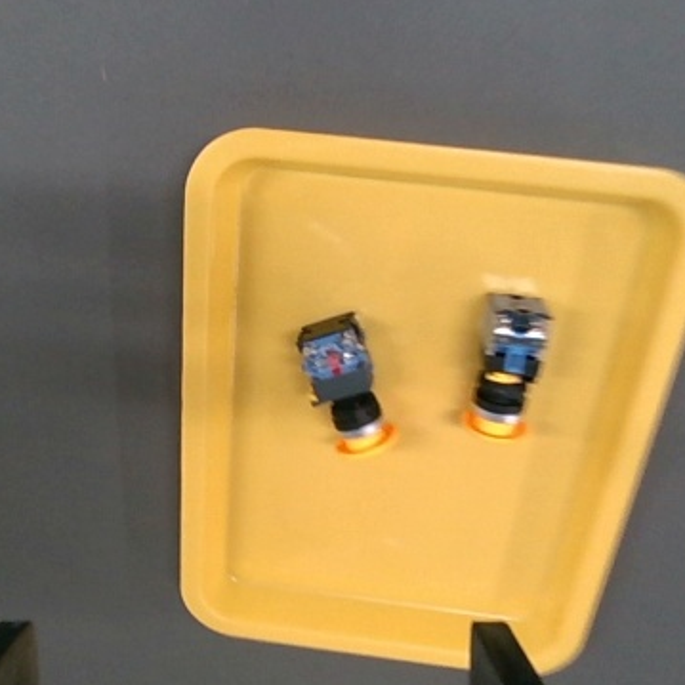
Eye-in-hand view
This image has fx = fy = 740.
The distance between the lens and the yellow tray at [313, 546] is 503 millimeters.
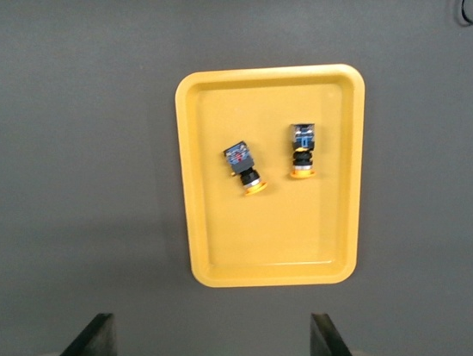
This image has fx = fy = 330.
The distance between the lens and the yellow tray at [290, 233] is 549 millimeters.
